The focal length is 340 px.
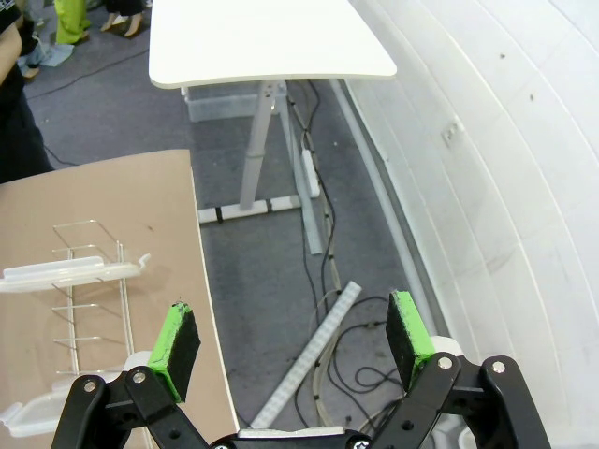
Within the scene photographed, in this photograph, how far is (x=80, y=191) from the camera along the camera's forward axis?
48.5 cm

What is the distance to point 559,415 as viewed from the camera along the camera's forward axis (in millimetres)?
873

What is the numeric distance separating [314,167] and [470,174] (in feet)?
2.79

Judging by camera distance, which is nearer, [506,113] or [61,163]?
[506,113]

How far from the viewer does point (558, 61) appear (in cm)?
74.7

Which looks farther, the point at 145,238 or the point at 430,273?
the point at 430,273

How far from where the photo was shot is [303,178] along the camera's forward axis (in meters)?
1.78

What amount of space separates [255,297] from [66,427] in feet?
4.68

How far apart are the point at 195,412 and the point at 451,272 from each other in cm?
133.1

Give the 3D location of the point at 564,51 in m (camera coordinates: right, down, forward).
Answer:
(0.800, -0.547, 0.712)

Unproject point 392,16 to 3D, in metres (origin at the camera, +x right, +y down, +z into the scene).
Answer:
(0.451, -1.088, 1.451)

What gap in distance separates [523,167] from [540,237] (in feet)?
0.81

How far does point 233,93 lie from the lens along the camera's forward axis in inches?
73.36

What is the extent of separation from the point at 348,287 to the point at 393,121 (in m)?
0.90

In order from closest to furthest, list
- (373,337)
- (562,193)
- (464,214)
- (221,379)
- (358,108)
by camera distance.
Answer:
(221,379) < (562,193) < (464,214) < (373,337) < (358,108)

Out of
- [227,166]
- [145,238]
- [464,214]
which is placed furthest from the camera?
[227,166]

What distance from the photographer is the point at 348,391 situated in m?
1.35

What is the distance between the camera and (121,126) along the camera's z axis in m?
1.61

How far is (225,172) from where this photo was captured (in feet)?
5.41

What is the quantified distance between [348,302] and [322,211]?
1.581ft

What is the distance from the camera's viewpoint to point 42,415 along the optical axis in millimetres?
322

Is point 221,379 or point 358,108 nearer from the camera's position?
point 221,379

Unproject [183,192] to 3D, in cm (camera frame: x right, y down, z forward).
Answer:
(-19.6, -6.2, 53.0)
